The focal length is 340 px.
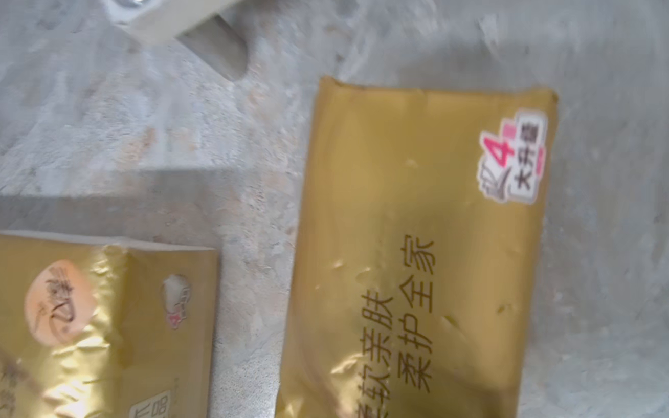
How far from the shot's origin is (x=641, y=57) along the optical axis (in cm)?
15.1

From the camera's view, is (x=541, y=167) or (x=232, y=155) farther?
(x=232, y=155)

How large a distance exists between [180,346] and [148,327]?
26 millimetres

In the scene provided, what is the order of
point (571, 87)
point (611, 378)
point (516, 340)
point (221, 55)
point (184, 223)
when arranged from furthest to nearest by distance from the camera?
point (184, 223), point (221, 55), point (571, 87), point (611, 378), point (516, 340)

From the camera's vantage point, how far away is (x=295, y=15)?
21.7 cm

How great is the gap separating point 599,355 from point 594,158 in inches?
3.37

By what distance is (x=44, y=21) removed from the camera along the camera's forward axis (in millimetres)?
295

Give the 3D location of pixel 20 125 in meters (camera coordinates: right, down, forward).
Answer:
(-0.234, -0.056, 0.294)

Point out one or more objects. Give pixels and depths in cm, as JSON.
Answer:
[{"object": "separate gold box", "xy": [413, 269], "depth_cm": 10.2}]

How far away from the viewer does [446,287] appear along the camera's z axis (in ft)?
0.319

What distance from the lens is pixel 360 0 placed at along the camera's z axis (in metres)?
0.204

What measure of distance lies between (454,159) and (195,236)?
178 mm

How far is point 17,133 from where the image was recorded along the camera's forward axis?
0.966 ft

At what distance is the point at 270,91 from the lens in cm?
21.9

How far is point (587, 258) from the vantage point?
0.148m

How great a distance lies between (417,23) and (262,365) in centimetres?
19.9

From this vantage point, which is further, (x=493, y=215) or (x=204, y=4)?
(x=204, y=4)

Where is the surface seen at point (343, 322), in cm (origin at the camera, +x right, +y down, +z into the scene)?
(0.3, 3.4, 10.8)
